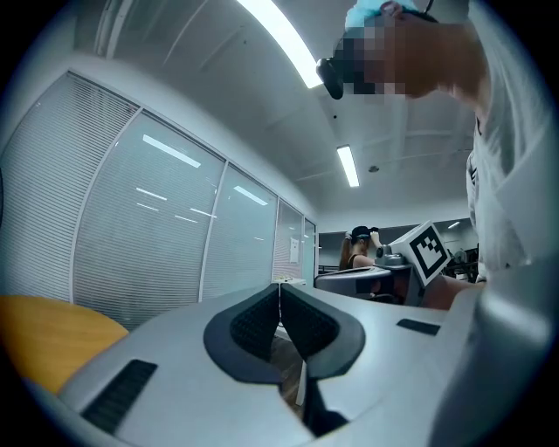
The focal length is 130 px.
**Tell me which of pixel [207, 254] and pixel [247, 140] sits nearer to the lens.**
It looks like pixel [207, 254] is nearer.

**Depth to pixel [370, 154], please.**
Somewhere near 8.8 ft.

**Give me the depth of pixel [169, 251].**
It's 3.0 ft away.

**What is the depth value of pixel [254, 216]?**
Pixel [254, 216] sits about 5.9 ft away.

